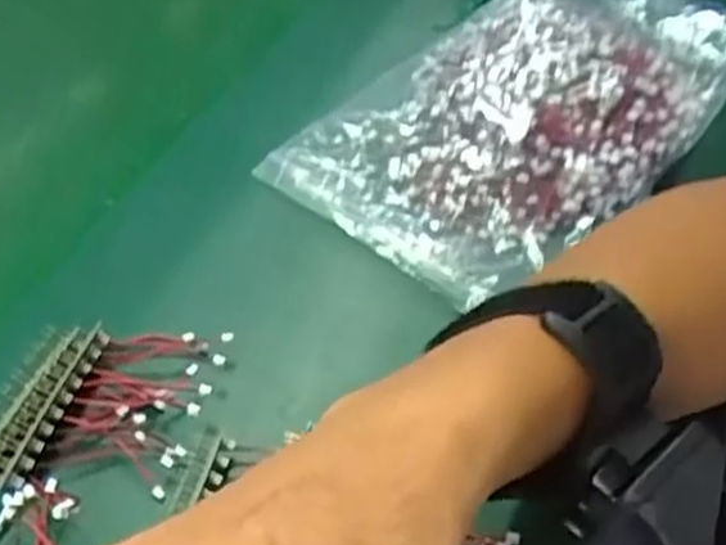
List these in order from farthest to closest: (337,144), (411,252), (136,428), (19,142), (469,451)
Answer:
1. (19,142)
2. (337,144)
3. (411,252)
4. (136,428)
5. (469,451)

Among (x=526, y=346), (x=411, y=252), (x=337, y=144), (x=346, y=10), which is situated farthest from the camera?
(x=346, y=10)

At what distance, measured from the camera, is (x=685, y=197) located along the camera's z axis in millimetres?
335

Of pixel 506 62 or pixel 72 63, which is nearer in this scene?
pixel 506 62

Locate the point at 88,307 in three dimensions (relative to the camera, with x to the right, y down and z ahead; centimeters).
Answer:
(-46.0, 5.9, 152.2)

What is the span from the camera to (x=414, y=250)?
16.61 inches

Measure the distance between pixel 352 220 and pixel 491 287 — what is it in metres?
0.075

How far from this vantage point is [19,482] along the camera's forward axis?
333 mm

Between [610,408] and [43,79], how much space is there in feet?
4.078

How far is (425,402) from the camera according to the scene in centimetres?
22.1

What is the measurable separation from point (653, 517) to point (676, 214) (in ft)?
0.448

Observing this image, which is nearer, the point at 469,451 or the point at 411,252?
the point at 469,451

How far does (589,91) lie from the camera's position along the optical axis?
44.6 centimetres

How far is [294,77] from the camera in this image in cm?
104.0

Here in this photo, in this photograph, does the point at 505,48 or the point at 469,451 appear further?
the point at 505,48

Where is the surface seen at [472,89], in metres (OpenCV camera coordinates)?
(0.055, -0.093, 0.458)

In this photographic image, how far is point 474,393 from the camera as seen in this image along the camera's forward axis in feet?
0.712

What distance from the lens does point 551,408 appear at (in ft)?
0.789

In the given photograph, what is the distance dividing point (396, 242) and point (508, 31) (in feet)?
0.452

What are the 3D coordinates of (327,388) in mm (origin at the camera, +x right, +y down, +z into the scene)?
(-15, 48, 374)

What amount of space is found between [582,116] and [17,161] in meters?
1.241

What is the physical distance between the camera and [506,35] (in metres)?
0.477

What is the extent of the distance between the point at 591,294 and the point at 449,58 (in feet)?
0.824
